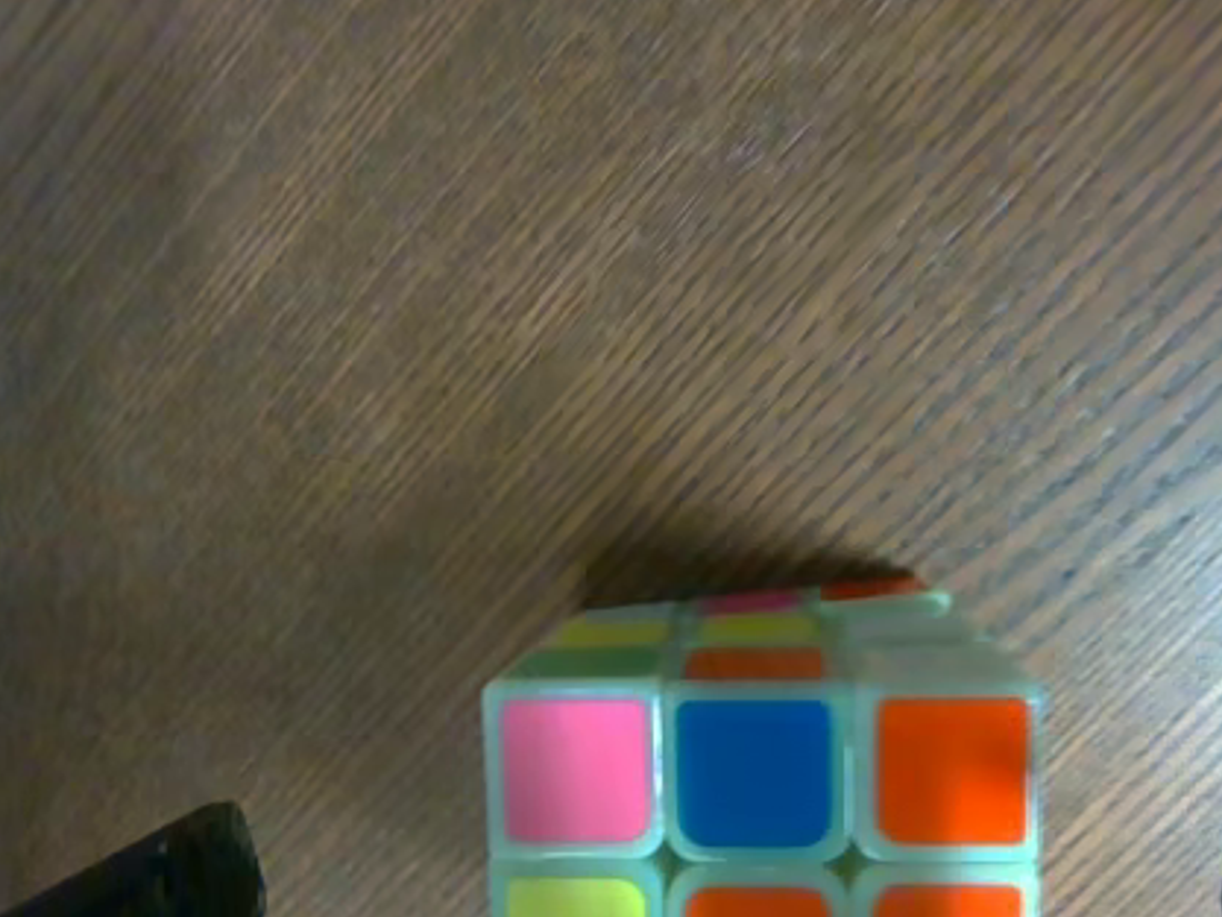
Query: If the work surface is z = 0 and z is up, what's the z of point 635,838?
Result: Its height is 5.8 cm.
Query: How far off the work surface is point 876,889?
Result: It's 5.8 cm up.
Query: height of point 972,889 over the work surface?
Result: It's 5.8 cm up.
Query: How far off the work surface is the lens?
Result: It's 15.0 cm up.
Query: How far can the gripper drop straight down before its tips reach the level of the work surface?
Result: The drop is 5.9 cm.
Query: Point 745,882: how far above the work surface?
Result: It's 5.8 cm up.
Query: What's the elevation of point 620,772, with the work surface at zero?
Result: It's 5.8 cm up.
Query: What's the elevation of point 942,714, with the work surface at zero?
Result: It's 5.8 cm up.
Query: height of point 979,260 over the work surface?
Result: Its height is 0.0 cm.
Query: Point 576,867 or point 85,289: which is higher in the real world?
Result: Point 576,867 is higher.
